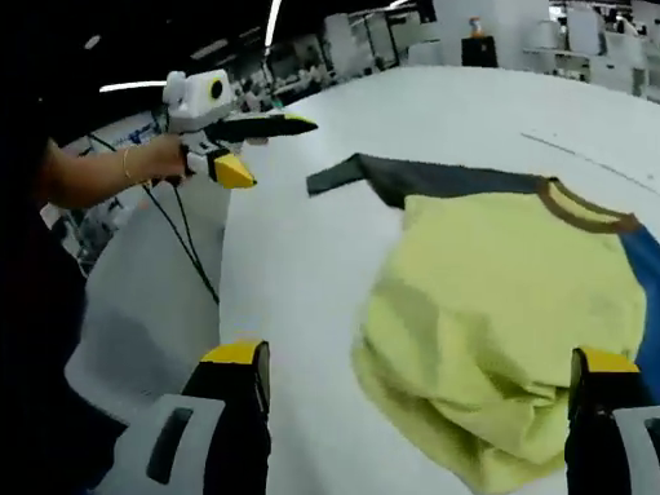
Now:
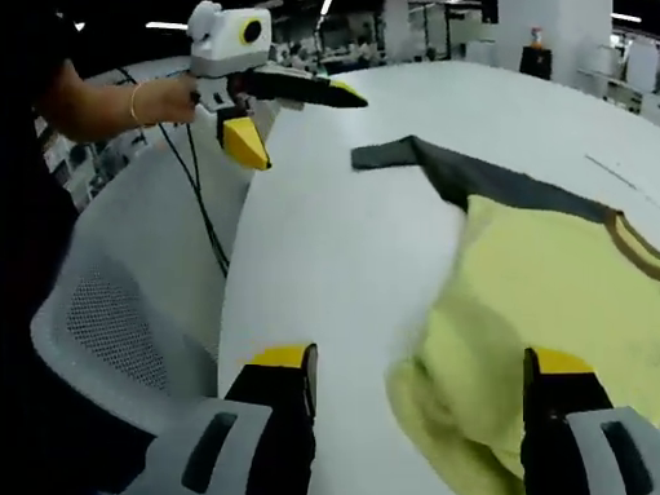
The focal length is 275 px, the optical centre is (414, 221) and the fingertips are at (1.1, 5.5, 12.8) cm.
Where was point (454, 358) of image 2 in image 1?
[394, 333]
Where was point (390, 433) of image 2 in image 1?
[358, 404]
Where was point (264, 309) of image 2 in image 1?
[250, 323]
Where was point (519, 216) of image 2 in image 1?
[451, 205]
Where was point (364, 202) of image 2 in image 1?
[319, 222]
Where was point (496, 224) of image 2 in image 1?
[426, 217]
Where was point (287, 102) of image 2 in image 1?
[254, 140]
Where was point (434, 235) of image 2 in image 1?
[379, 238]
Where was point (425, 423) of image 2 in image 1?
[386, 390]
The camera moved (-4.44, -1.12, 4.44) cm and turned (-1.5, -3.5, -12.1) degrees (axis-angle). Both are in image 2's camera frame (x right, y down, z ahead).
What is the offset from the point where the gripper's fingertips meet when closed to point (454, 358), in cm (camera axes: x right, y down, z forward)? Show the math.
In image 1: (394, 333)
Lens distortion: too large to triangulate
Estimated depth ≈ 13.7 cm
Right of the camera ≈ 2.2 cm
Down from the camera ≈ 7.5 cm
Offset = (right, down, depth) - fingertips = (2.2, 7.5, 13.7) - (1.1, 5.5, 12.8) = (1.1, 2.0, 0.9) cm
Between the fingers? no
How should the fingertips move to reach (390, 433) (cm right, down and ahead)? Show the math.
In image 1: (358, 404)
Lens distortion: too large to triangulate
Estimated depth ≈ 13.6 cm
Right of the camera ≈ -1.5 cm
Down from the camera ≈ 13.4 cm
Offset = (right, down, depth) - fingertips = (-1.5, 13.4, 13.6) - (1.1, 5.5, 12.8) = (-2.6, 7.9, 0.8) cm
Between the fingers? no
